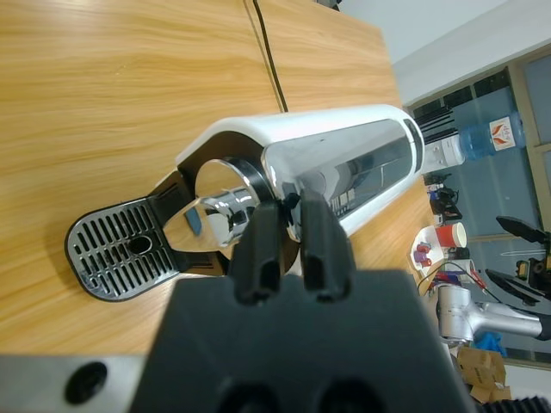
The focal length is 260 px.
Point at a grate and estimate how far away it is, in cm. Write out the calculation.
Pixel: (117, 249)
Endpoints: (100, 209), (137, 294)
Span in the image = sqrt((137 - 100)^2 + (294 - 209)^2) = 93 px
Physical span: about 8.2 cm
Distance = focal length * physical span / span in the image = 260 * 8.2 / 93 = 22.9 cm
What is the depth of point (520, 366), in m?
2.49
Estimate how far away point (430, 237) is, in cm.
79.1
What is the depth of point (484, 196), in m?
2.25
